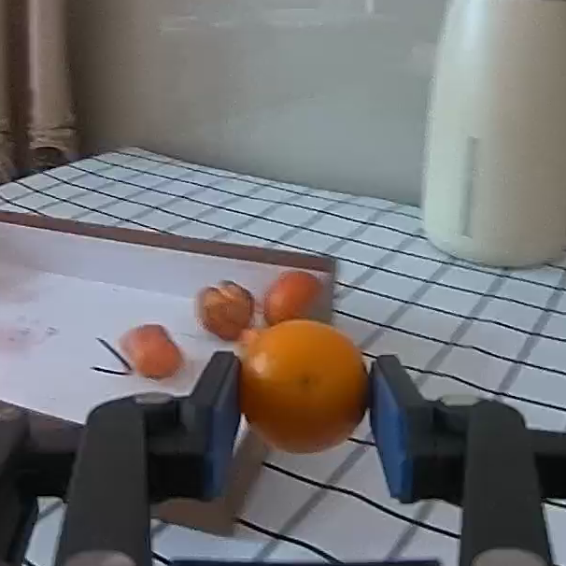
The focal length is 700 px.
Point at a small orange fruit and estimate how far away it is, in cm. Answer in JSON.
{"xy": [304, 386], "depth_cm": 12.9}
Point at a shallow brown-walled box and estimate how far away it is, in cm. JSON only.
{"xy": [66, 285], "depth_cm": 50.0}
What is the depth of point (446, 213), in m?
0.57
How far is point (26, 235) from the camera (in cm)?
51.7
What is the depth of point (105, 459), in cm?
7.8
